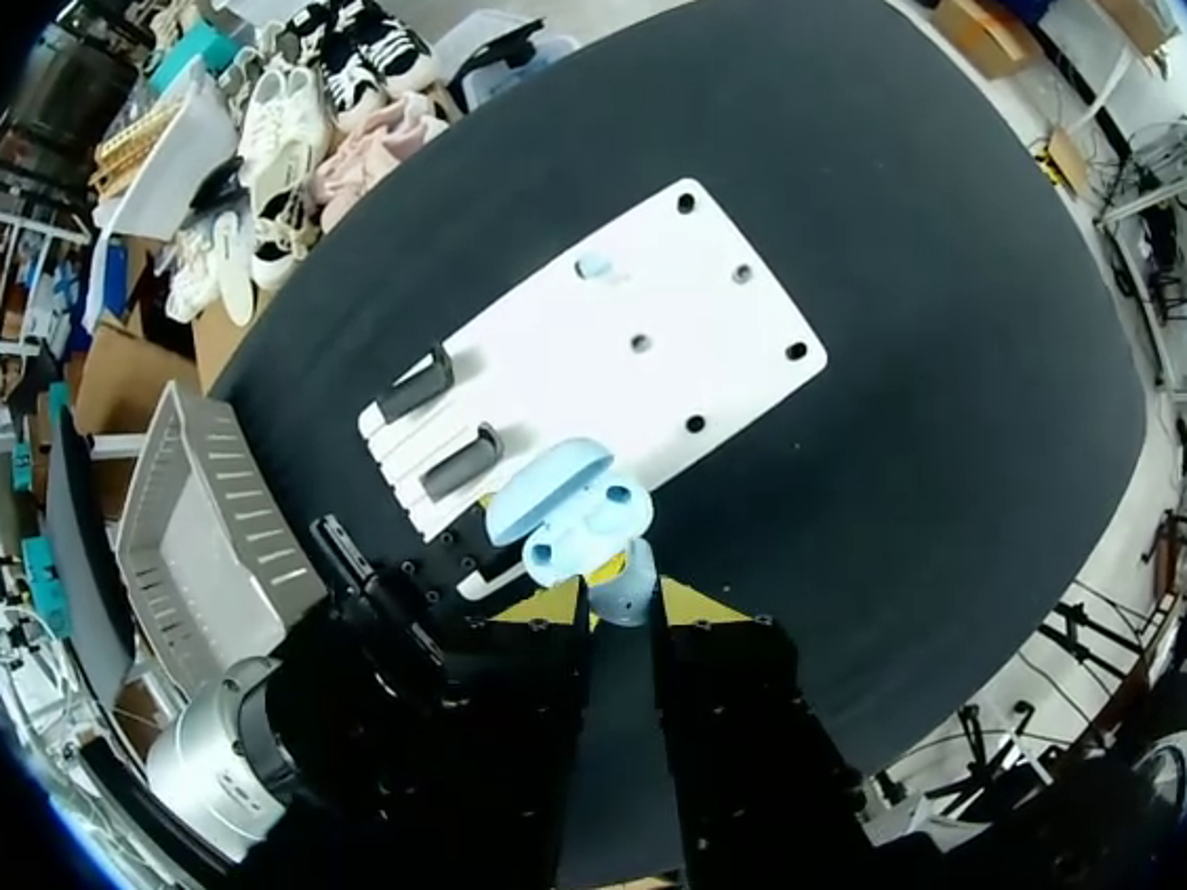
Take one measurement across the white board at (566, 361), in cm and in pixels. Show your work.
Actual size ≈ 15.8 cm
Edge pixels: (515, 288), (654, 486)
Size in pixels = √((654 − 515)² + (486 − 288)²) = 242 px
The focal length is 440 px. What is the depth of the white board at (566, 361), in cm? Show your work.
Depth = focal length × actual size ÷ size in pixels = 440 × 15.8 ÷ 242 = 28.7 cm
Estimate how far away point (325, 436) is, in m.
0.302
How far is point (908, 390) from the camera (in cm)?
27.2
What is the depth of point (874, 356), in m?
0.273
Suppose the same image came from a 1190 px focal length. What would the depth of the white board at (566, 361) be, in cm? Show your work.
Depth = focal length × actual size ÷ size in pixels = 1190 × 15.8 ÷ 242 = 77.7 cm
